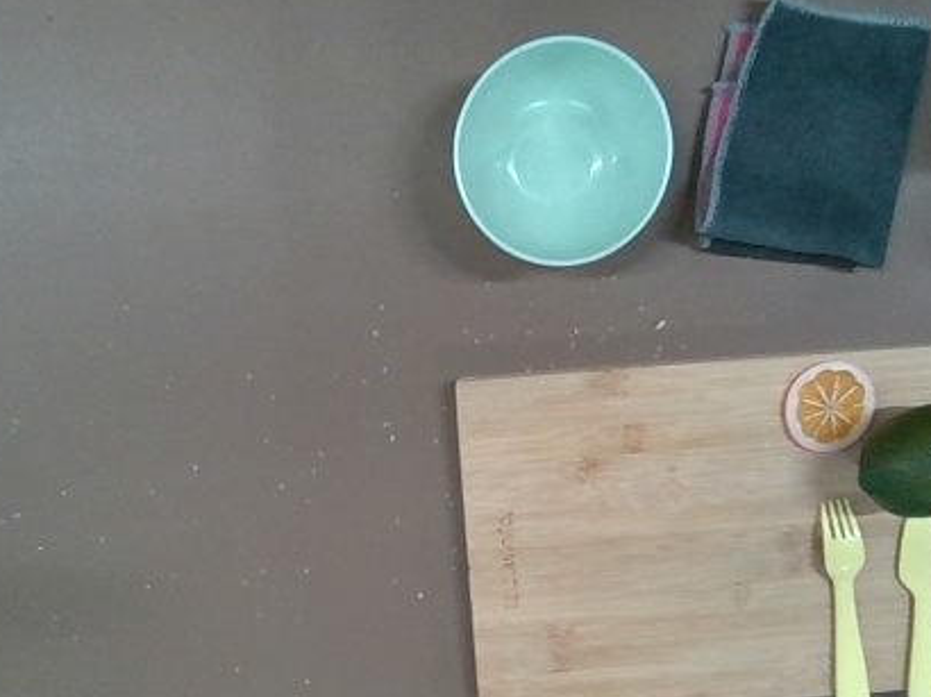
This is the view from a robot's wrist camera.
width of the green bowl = 12.1 centimeters.
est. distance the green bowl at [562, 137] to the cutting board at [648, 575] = 28.1 centimeters.
